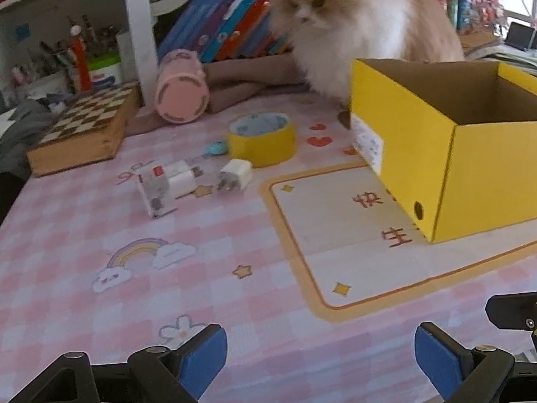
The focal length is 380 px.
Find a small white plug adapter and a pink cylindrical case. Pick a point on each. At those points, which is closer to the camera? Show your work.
Small white plug adapter: pixel (235, 175), depth ≈ 39.2 cm
Pink cylindrical case: pixel (181, 86), depth ≈ 51.9 cm
Comparison: 39.2 < 51.9
Answer: small white plug adapter
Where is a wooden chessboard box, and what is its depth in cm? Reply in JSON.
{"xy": [85, 127], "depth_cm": 46.8}
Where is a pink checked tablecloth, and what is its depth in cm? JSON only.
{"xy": [67, 254], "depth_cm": 32.8}
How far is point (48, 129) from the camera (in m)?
0.483
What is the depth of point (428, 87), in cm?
46.4
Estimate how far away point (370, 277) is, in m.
0.309
